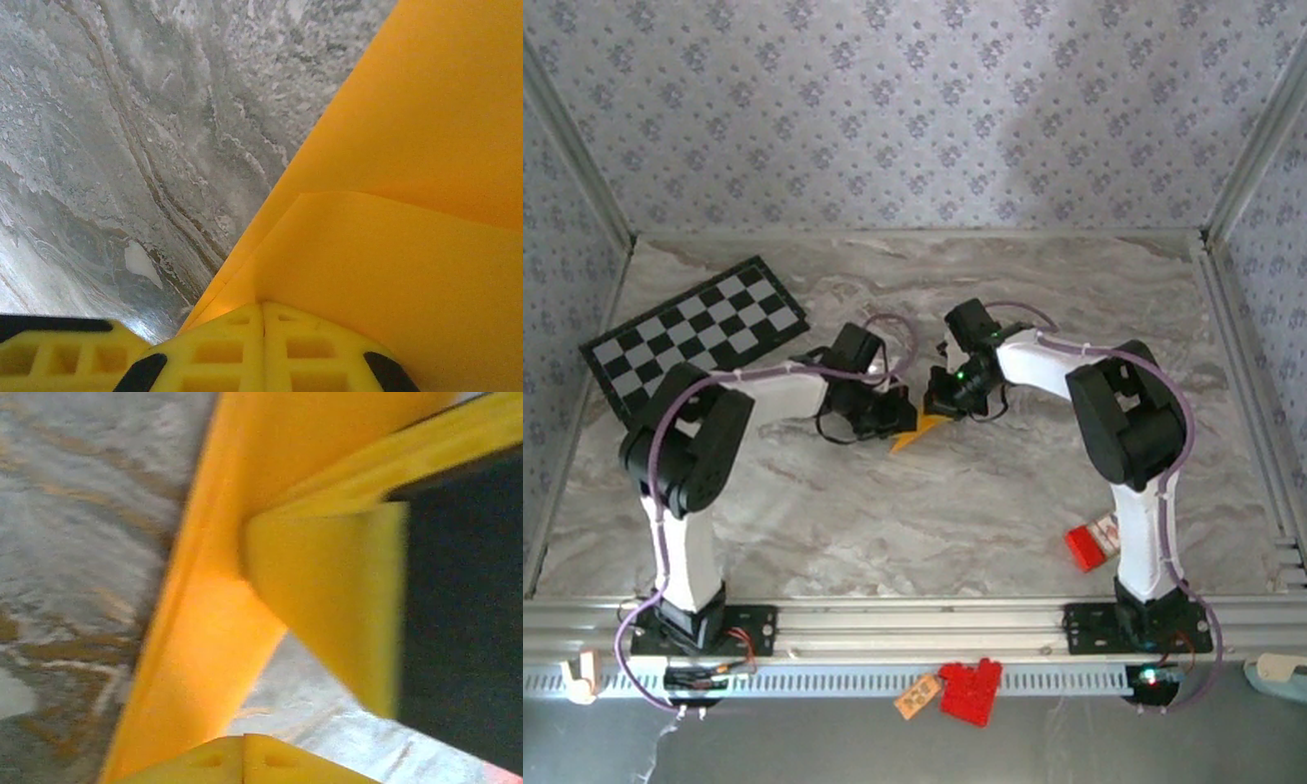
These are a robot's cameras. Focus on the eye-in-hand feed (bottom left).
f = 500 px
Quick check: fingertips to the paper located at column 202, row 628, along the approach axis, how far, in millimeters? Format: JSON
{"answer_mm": 13}
